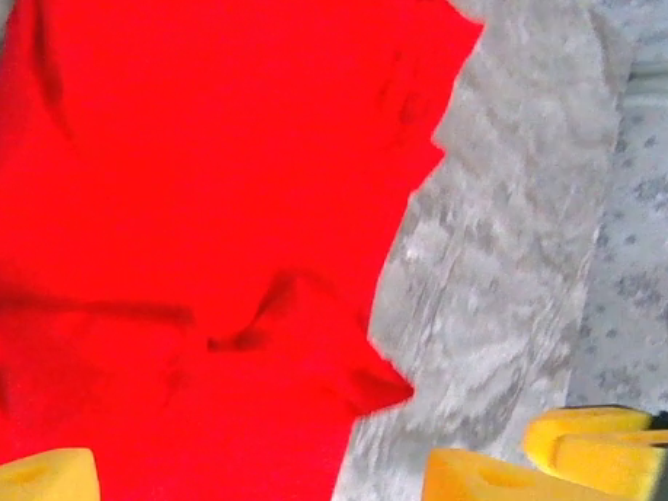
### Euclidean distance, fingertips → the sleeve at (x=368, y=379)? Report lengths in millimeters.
246

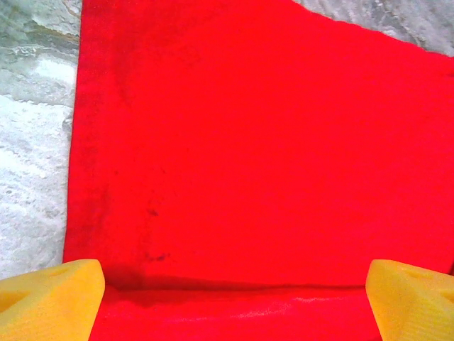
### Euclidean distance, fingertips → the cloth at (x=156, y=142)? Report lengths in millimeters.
134

